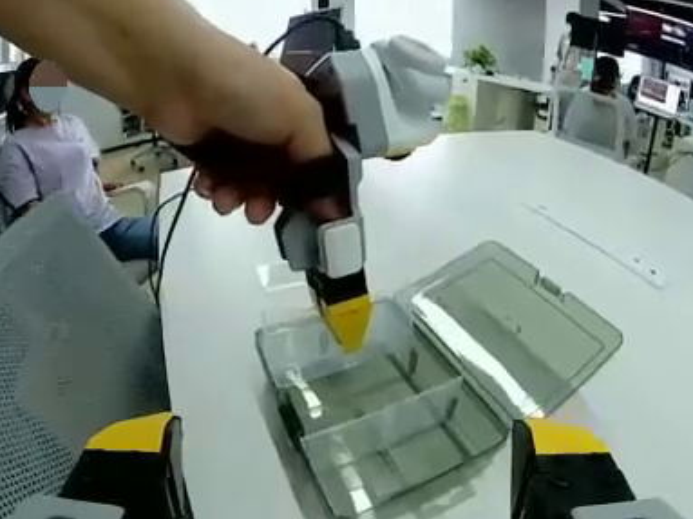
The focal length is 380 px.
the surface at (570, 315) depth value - 10.4 inches
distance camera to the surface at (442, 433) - 9.9 inches
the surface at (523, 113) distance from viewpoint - 137.4 inches
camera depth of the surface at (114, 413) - 9.2 inches
